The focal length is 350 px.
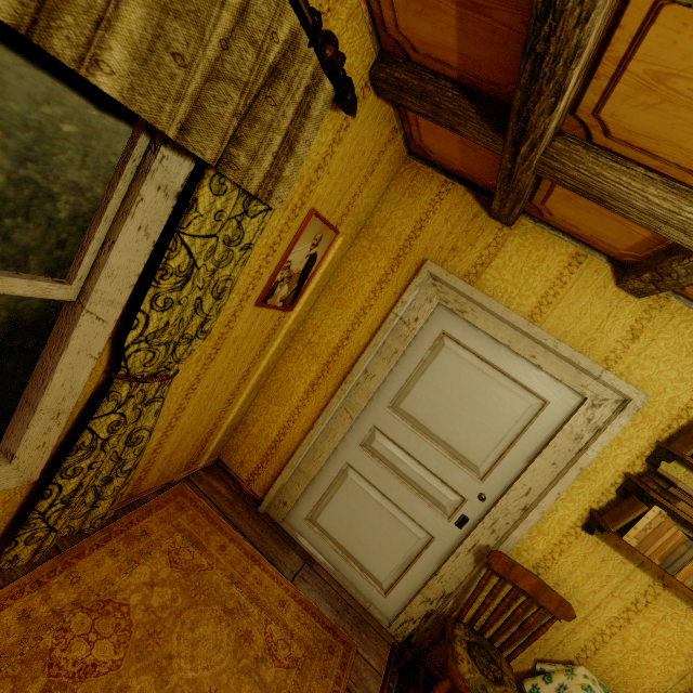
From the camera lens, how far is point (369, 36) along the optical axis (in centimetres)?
149

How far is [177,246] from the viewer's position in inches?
47.9

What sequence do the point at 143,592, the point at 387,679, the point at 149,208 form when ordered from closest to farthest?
the point at 149,208 → the point at 143,592 → the point at 387,679

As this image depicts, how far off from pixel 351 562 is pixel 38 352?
8.14ft

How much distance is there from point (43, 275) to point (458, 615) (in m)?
2.78

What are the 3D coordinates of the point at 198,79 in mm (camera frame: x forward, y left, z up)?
(903, 385, 695)

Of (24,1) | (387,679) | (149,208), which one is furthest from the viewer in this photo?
(387,679)

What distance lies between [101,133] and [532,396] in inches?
98.4

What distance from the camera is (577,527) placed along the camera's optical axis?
7.04 feet

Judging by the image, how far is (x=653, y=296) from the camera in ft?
6.58

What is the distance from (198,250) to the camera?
126 centimetres

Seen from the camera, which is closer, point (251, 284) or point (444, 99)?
point (444, 99)

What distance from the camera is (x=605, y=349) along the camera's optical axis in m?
2.08

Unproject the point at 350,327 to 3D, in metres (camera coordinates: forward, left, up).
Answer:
(2.60, -0.03, 0.14)

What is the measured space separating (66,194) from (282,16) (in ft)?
2.63

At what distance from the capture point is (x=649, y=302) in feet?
6.61

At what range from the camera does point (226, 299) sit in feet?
5.32

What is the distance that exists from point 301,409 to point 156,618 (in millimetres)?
1454

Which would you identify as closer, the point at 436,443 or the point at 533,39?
the point at 533,39

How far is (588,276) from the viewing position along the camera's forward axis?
83.0 inches

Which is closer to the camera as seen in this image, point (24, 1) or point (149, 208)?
point (24, 1)

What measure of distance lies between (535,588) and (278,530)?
181 centimetres

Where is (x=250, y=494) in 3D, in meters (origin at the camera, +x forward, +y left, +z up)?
(2.90, 0.80, -1.24)
